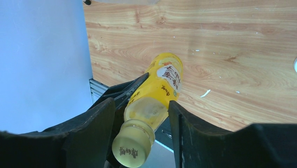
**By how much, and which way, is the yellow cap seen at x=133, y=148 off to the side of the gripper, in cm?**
0.4 cm to the left

